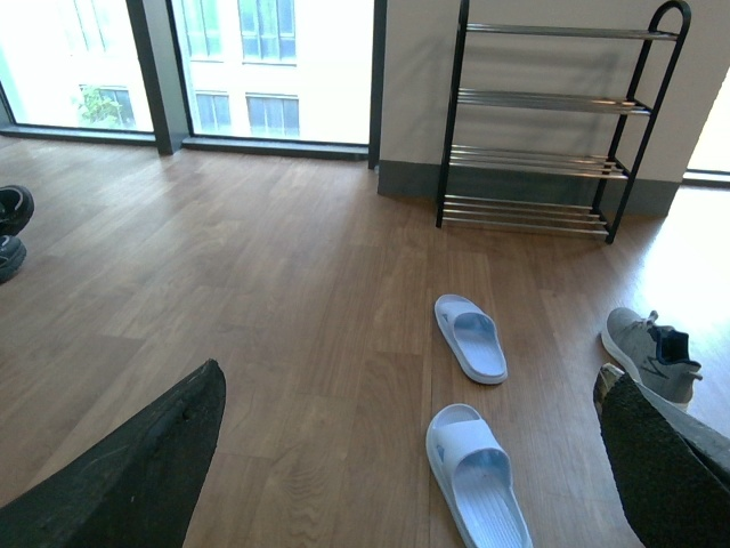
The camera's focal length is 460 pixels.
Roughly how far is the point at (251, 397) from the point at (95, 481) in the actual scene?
736 millimeters

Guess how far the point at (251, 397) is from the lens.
765 millimeters

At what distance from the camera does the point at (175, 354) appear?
856 millimeters

